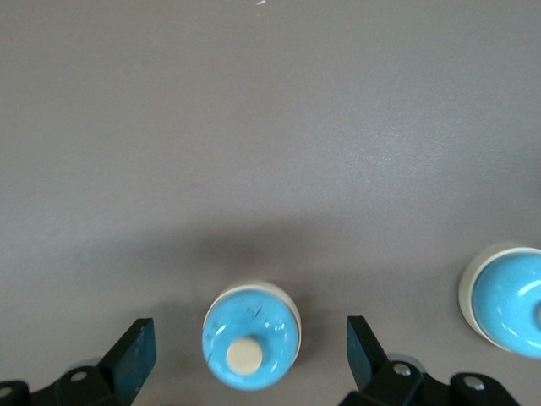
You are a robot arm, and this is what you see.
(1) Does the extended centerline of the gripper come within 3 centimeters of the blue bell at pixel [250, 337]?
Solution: yes
